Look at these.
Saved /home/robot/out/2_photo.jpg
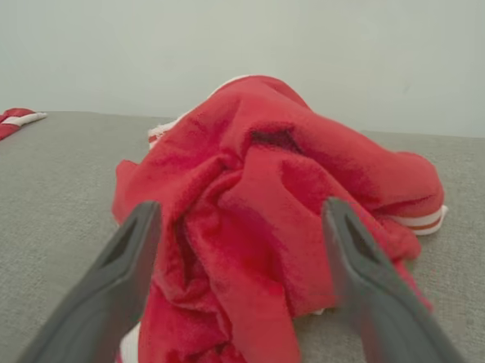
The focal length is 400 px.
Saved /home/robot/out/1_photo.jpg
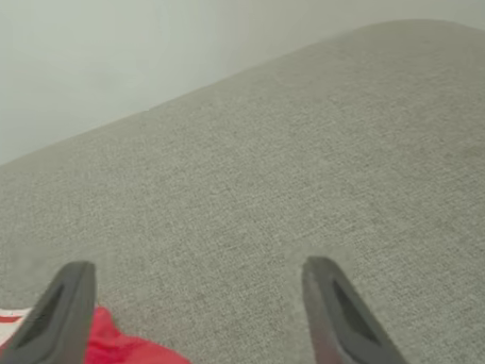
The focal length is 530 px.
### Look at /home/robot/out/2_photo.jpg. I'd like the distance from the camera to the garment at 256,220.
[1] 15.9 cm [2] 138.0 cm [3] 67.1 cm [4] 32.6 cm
1

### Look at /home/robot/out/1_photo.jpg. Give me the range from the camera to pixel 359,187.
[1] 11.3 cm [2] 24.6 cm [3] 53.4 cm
2

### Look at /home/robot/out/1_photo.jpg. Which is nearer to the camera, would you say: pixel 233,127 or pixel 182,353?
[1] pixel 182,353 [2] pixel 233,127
1

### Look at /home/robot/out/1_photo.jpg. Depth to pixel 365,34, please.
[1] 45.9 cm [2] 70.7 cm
1

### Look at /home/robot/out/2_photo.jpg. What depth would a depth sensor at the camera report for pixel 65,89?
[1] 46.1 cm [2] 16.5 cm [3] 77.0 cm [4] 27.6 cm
3

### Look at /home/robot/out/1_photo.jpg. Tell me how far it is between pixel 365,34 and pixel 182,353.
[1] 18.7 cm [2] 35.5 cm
2

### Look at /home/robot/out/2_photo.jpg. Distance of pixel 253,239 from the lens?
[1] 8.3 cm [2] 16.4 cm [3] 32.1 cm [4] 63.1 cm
2

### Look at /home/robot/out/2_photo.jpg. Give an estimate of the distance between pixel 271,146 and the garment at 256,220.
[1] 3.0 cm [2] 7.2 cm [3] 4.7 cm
1

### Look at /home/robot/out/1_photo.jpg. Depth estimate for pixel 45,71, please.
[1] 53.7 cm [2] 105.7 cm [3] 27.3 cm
1

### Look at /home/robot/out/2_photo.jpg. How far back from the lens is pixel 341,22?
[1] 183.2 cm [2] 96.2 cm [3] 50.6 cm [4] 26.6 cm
3

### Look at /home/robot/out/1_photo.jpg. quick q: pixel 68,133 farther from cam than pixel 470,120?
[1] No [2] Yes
2

